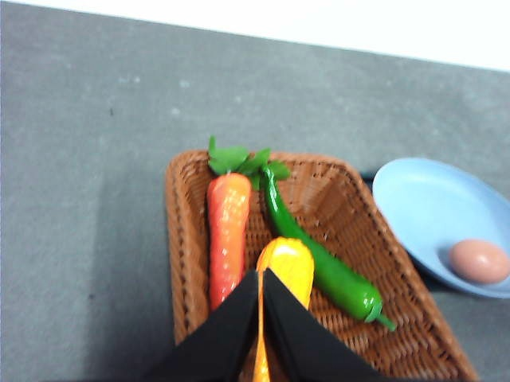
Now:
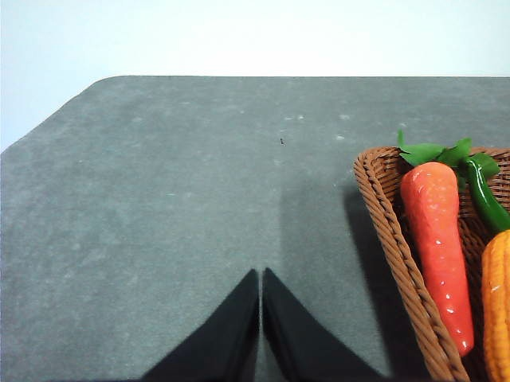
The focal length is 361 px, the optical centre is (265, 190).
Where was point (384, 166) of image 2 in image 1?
[196, 169]
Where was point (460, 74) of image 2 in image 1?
[303, 40]
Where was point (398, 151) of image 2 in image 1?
[208, 157]
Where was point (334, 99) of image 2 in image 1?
[177, 59]
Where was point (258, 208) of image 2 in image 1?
[74, 202]
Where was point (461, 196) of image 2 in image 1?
[261, 194]
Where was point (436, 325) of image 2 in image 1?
hidden
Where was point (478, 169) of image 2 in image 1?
[271, 178]
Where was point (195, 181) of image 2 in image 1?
[1, 166]
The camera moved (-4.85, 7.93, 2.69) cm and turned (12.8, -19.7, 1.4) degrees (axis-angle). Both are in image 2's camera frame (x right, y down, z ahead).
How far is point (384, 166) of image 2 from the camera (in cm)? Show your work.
Match in image 1: (196, 169)
Lens distortion: small
With the camera's turn undone = (196, 169) rotated by (-12.8, 19.7, -1.4) degrees = (322, 251)
Shift in y = 251 - 166 = 85 px
Pixels from centre = 251 - 190 = 61 px
Depth = (focal length * move down - pixels from centre * move ahead) / shift = (361 * 7.93 - 61 * 2.69) / 85 = (2862.73 - 164.09) / 85 = 2698.64 / 85 = 31.7 cm
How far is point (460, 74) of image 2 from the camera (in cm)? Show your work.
Match in image 1: (303, 40)
Lens distortion: small
With the camera's turn undone = (303, 40) rotated by (-12.8, 19.7, -1.4) degrees = (429, 116)
Shift in y = 116 - 74 = 42 px
Pixels from centre = 116 - 190 = -74 px
Depth = (focal length * move down - pixels from centre * move ahead) / shift = (361 * 7.93 - (-74) * 2.69) / 42 = (2862.73 - (-199.06)) / 42 = 3061.79 / 42 = 72.9 cm
